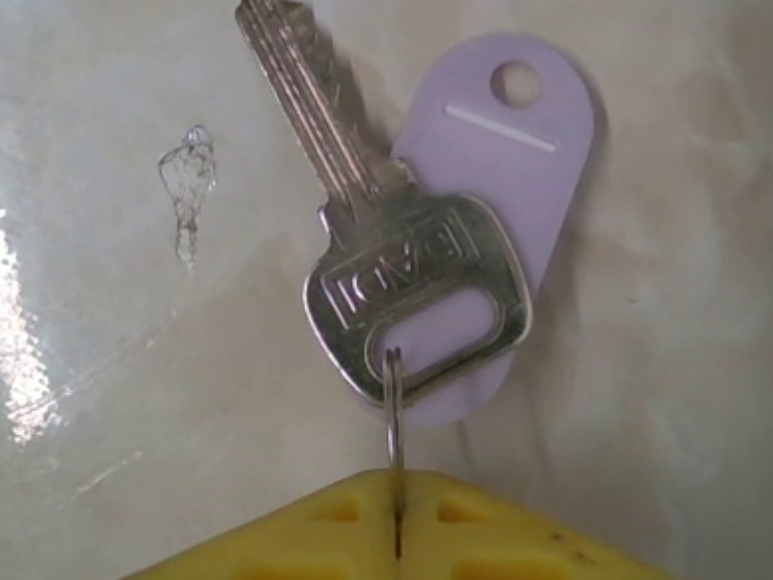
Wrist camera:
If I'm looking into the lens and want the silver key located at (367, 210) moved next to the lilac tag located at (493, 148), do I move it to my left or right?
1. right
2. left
2
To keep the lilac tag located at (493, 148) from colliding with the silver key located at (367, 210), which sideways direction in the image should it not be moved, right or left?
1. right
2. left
2
